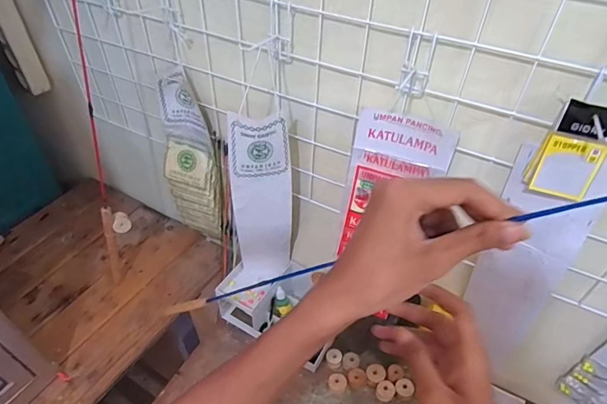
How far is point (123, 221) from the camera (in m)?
0.74
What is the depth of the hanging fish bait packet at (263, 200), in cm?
69.2
